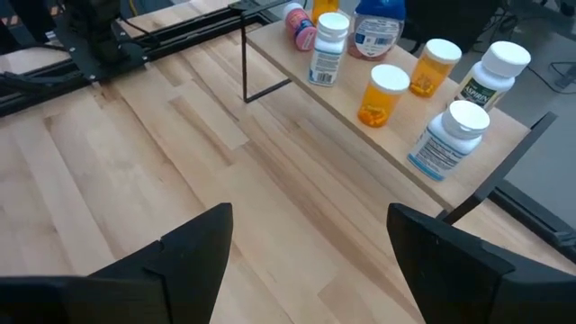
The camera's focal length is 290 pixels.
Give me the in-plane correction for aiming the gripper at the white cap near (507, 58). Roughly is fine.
Approximately 24 centimeters to the right and 5 centimeters up.
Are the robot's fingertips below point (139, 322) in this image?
No.
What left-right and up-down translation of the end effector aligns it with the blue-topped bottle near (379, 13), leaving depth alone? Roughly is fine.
Slide 12 centimeters to the right and 11 centimeters up.
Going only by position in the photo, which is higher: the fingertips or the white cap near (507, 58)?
The white cap near (507, 58) is higher in the photo.
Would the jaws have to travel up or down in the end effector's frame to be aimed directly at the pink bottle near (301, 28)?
In gripper coordinates, the vertical direction toward the pink bottle near (301, 28) is up.
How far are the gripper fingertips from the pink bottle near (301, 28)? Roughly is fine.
About 40 centimeters.
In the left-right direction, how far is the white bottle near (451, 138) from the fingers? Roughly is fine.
For the white bottle near (451, 138): 16 centimeters to the right.
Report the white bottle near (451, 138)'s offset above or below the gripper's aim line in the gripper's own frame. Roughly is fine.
For the arm to point straight at the white bottle near (451, 138), its up/down shift in the gripper frame is 2 centimeters down.
